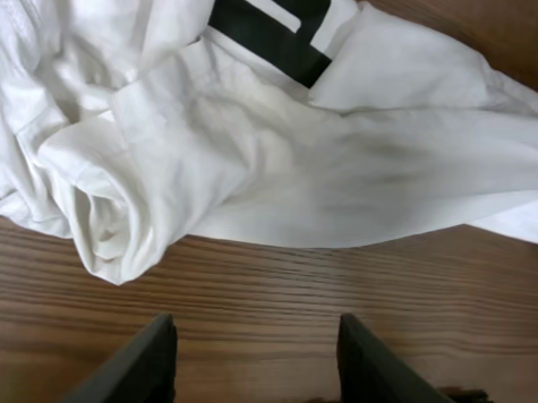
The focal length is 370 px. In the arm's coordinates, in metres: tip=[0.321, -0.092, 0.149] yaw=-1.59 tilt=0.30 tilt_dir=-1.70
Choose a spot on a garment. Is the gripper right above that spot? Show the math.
Garment: pixel (331, 133)
Going straight down, the gripper lands at: (197, 171)
Gap right in the image: about 0.090 m
Gap up in the image: about 0.003 m
Image right, in the arm's axes = (cos(yaw), sin(yaw)) = (cos(-1.59), sin(-1.59)) = (-0.019, -1.000)
Image up, in the arm's axes = (-sin(yaw), cos(yaw)) = (1.000, -0.019)
Move = gap right * image right + gap up * image up = 0.090 * (-0.019, -1.000) + 0.003 * (1.000, -0.019) = (0.001, -0.090) m
Goal = tip + move = (0.321, -0.092) + (0.001, -0.090) = (0.322, -0.182) m
Distance to move = sqrt(0.001^2 + (-0.090)^2) = 0.090 m
Lined up (within 0.02 m)? 0.090 >= 0.02, so no
